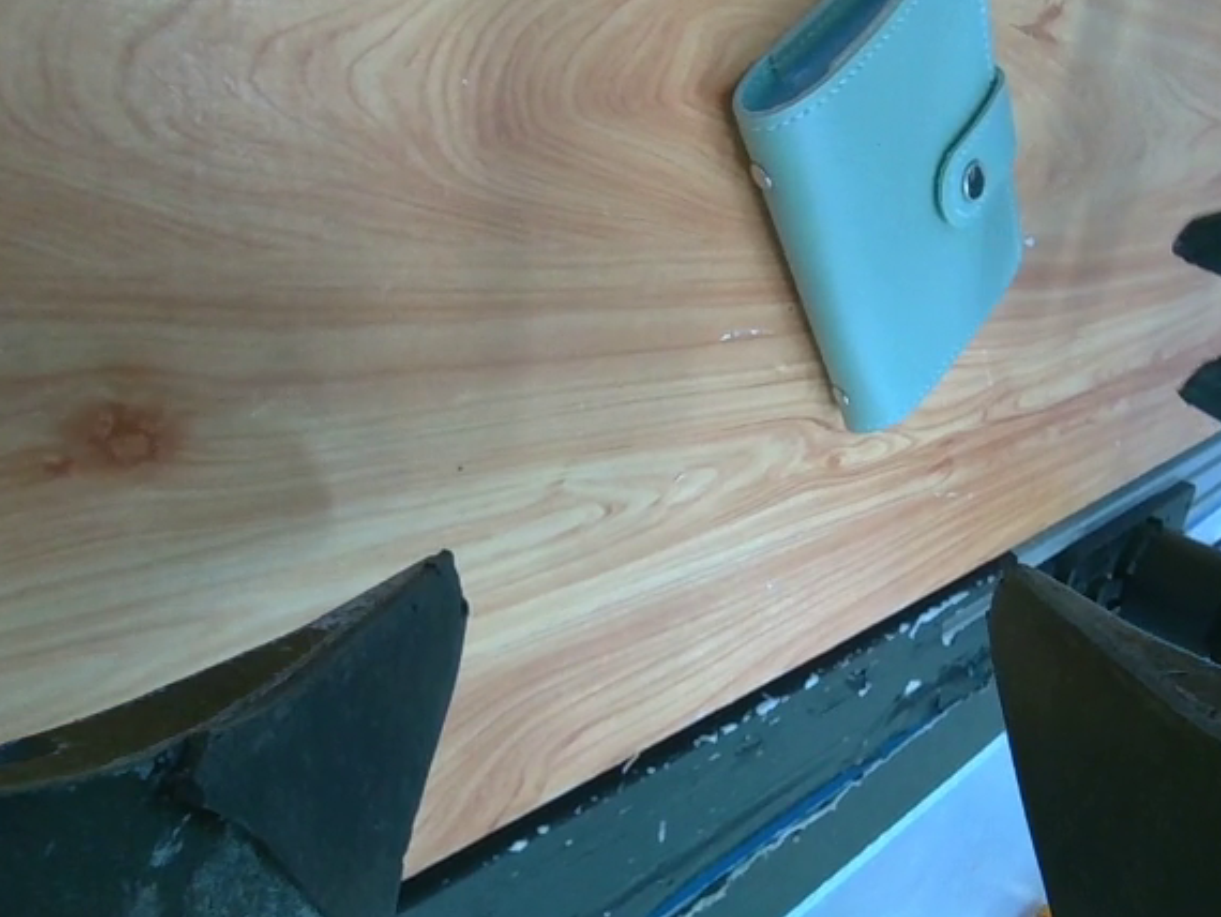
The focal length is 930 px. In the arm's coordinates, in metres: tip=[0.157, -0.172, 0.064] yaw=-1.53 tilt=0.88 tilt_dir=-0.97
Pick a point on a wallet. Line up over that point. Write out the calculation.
Wallet: pixel (872, 106)
Where the gripper would land: (514, 458)
Error right in the image ≈ 0.080 m
Error up in the image ≈ 0.064 m
Image right, in the arm's axes = (cos(yaw), sin(yaw)) = (cos(-1.53), sin(-1.53)) = (0.041, -0.999)
Image up, in the arm's axes = (-sin(yaw), cos(yaw)) = (0.999, 0.041)
Move = error right × image right + error up × image up = 0.080 × (0.041, -0.999) + 0.064 × (0.999, 0.041) = (0.067, -0.077) m
Goal = tip + move = (0.157, -0.172) + (0.067, -0.077) = (0.224, -0.249) m
Length of the move = √(0.067² + (-0.077)²) = 0.102 m
Lined up before moving (within 0.02 m)? 0.102 ≥ 0.02, so no
